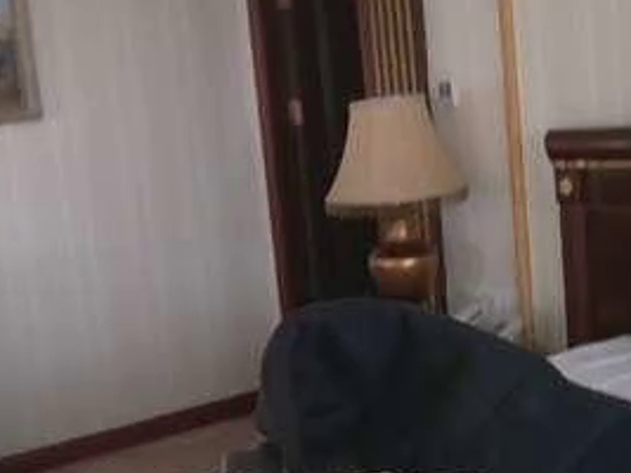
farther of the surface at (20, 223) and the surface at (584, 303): The surface at (20, 223)
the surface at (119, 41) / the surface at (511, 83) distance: 5.6 ft
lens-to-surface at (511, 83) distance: 8.8 ft
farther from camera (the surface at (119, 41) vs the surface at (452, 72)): The surface at (119, 41)
